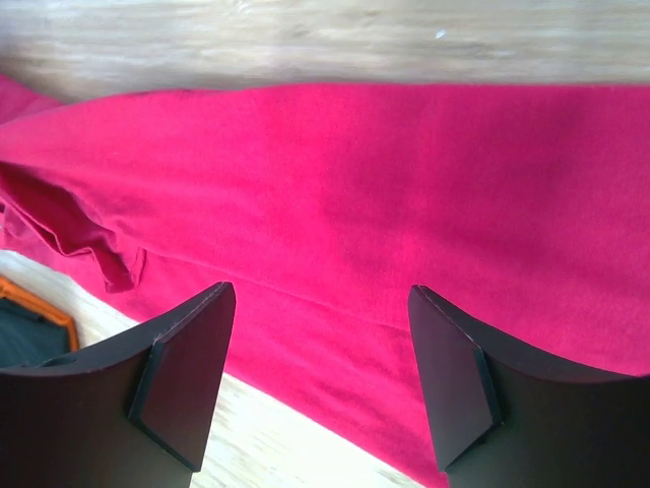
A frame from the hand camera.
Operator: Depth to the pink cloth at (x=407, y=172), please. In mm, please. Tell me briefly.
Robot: Estimated at 170 millimeters.
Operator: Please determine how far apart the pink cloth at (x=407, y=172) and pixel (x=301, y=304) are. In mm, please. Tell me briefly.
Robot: Approximately 99 millimeters.
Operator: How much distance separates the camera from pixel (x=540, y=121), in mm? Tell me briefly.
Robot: Looks like 141 millimeters.
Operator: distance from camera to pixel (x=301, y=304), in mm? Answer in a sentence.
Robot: I'd estimate 227 millimeters.
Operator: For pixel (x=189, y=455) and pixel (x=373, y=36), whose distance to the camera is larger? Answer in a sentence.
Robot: Pixel (x=373, y=36) is deeper.
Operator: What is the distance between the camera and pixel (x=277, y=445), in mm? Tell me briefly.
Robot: About 287 millimeters from the camera.
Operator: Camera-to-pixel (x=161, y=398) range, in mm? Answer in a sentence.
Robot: It's roughly 86 millimeters from the lens.
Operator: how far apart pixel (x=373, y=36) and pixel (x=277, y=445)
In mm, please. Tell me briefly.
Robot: Somewhere around 269 millimeters.
